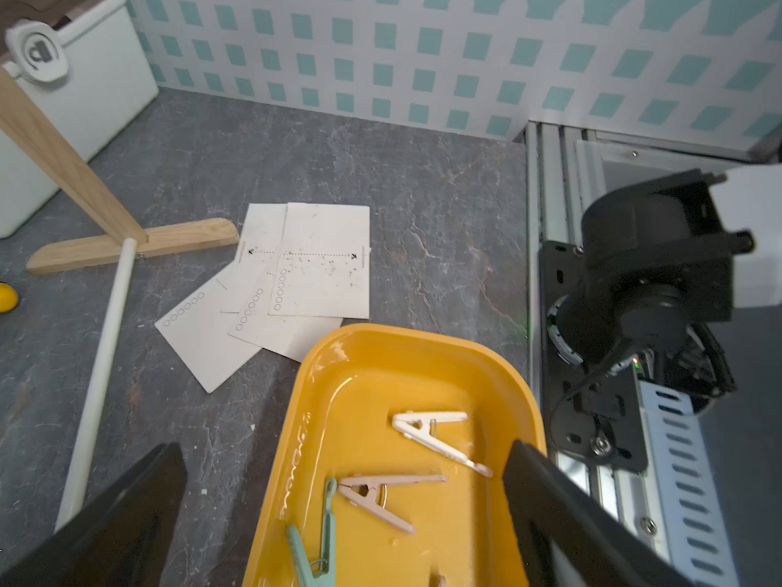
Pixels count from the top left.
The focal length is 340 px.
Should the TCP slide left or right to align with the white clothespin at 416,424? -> right
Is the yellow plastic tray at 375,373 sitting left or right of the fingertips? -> right
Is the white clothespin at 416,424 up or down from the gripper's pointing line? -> down
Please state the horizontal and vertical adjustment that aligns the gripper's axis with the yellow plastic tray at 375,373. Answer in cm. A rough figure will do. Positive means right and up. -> 3, -12
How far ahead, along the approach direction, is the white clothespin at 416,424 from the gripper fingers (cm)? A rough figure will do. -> 14
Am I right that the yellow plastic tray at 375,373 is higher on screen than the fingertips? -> yes
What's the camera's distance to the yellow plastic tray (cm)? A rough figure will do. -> 30
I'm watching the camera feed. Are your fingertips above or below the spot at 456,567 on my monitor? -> above
